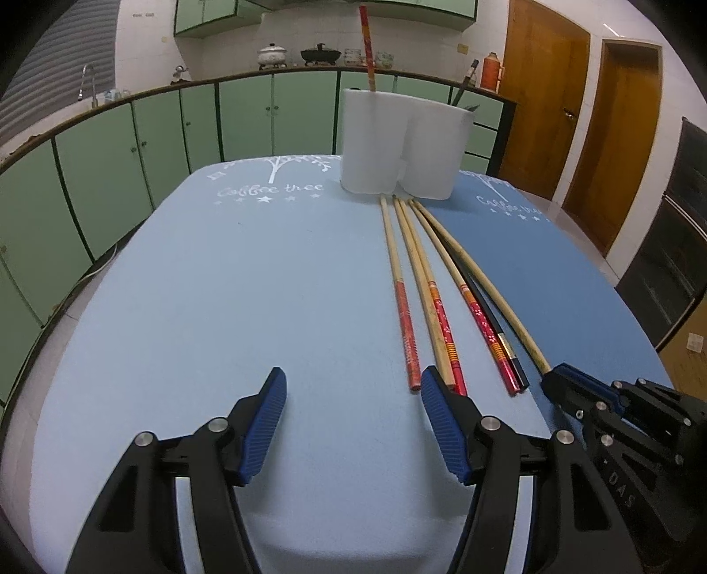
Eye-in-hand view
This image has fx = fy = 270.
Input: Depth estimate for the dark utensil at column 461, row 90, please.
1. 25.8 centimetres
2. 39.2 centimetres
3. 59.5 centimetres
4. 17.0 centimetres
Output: 1
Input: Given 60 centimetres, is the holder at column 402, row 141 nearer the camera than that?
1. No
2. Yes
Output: 2
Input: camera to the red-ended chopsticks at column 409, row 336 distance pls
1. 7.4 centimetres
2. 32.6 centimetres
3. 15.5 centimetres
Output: 3
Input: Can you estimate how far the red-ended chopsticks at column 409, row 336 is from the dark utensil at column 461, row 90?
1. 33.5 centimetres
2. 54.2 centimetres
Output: 1
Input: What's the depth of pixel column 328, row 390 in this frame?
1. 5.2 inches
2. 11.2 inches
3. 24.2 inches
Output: 1
